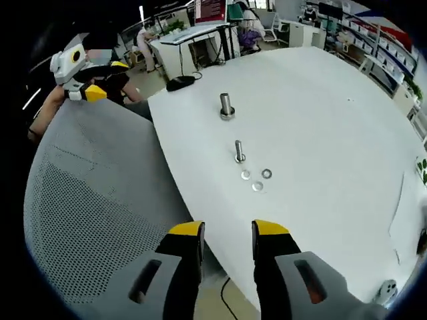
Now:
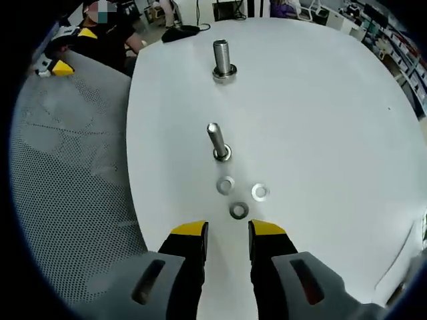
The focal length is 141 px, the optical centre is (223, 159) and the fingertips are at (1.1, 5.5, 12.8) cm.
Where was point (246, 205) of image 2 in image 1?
[261, 183]
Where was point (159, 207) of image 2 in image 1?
[206, 199]
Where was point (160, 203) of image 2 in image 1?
[206, 195]
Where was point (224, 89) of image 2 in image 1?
[229, 123]
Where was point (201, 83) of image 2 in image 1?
[212, 120]
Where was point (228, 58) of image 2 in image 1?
[229, 103]
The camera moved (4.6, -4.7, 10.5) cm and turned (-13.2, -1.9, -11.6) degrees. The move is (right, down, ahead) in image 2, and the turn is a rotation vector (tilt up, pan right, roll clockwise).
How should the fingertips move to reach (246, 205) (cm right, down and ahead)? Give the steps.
Match in image 1: (261, 183)
Lens distortion: small
With the camera's turn undone = (261, 183) rotated by (13.2, 1.9, 11.6) degrees = (263, 158)
Parallax in y = 158 - 205 = -47 px
Pixels from centre = 158 - 159 = -1 px
Depth = (focal length * move down - pixels from centre * move ahead) / parallax = (141 * (-4.7) - (-1) * 10.5) / (-47) = (-662.7 - (-10.5)) / (-47) = -652.2 / (-47) = 13.9 cm
Right of the camera: about 2.4 cm
Down from the camera: about 4.7 cm
From the fingertips = (right, down, depth) - fingertips = (2.4, 4.7, 13.9) - (1.1, 5.5, 12.8) = (1.3, -0.8, 1.1) cm
If I closed now, would that point be between the fingertips? maybe
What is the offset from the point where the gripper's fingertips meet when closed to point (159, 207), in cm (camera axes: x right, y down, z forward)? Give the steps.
Match in image 1: (206, 199)
Lens distortion: too large to triangulate
Estimated depth: about 14.2 cm
Right of the camera: about -7.3 cm
Down from the camera: about 5.5 cm
From the fingertips = (right, down, depth) - fingertips = (-7.3, 5.5, 14.2) - (1.1, 5.5, 12.8) = (-8.4, 0.0, 1.4) cm
If I closed now, would that point be between the fingertips? no
